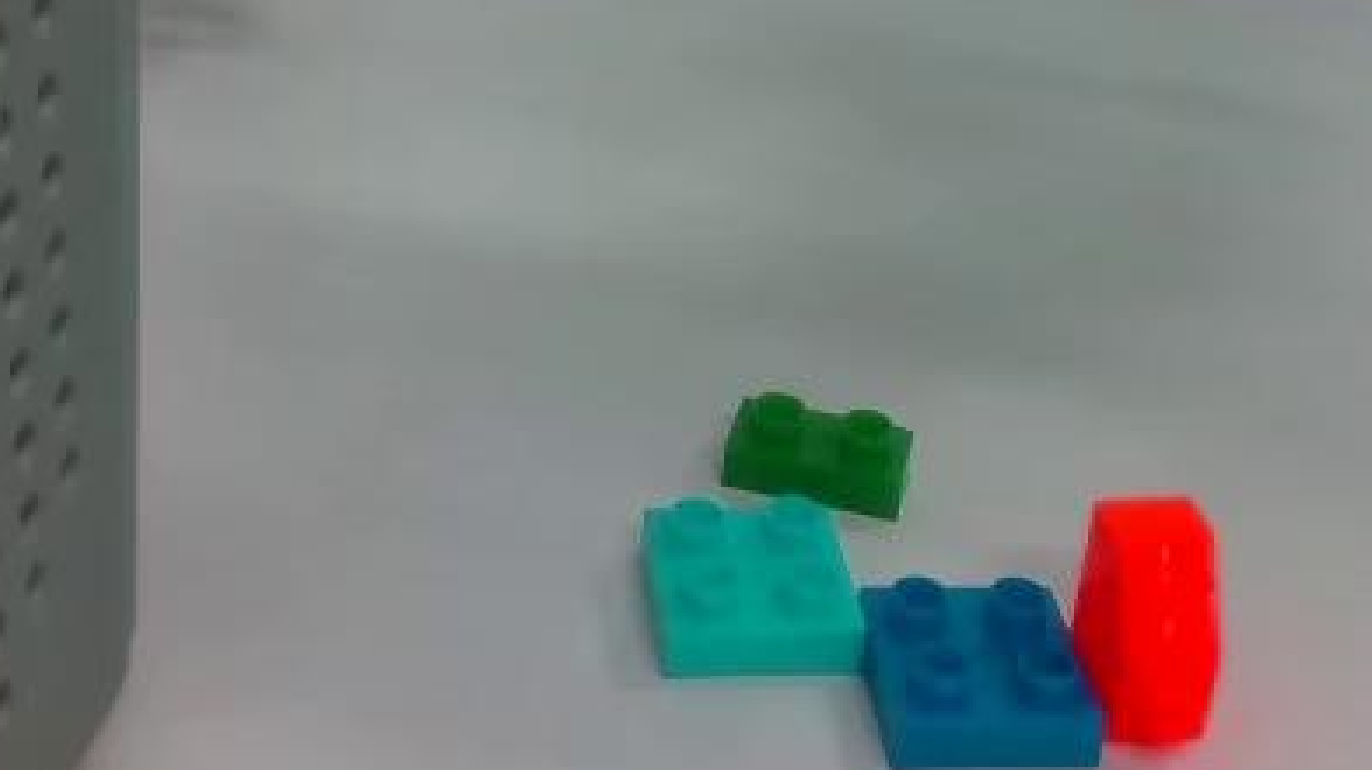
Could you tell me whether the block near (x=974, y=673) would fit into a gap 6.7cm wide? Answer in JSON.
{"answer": true}

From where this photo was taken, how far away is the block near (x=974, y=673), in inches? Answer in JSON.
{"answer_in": 12.6}

